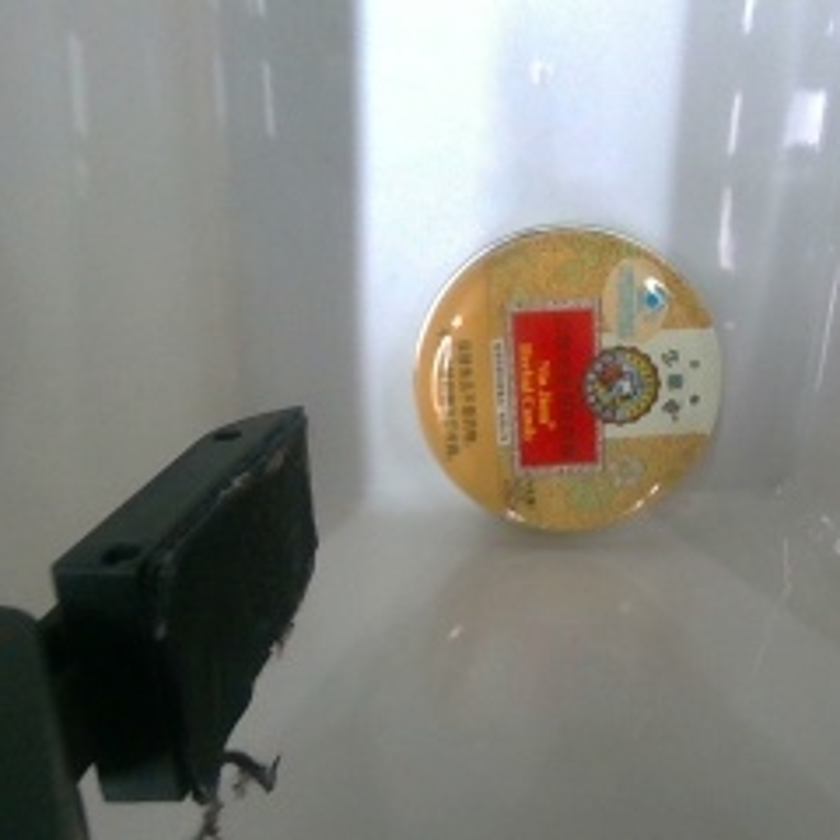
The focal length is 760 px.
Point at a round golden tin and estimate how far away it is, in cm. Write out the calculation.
Pixel: (565, 372)
Opposite edges: (459, 483), (672, 271)
Span in the image = sqrt((672 - 459)**2 + (483 - 271)**2) = 301 px
Actual span ~ 6.8 cm
Distance = focal length * actual span / span in the image = 760 * 6.8 / 301 = 17.2 cm
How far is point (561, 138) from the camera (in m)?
0.182
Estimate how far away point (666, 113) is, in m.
0.181
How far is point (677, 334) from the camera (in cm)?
17.1
